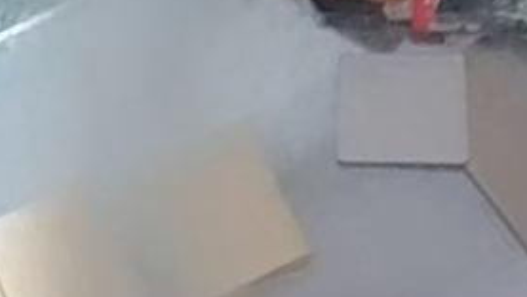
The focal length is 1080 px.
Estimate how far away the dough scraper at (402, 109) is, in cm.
70.1
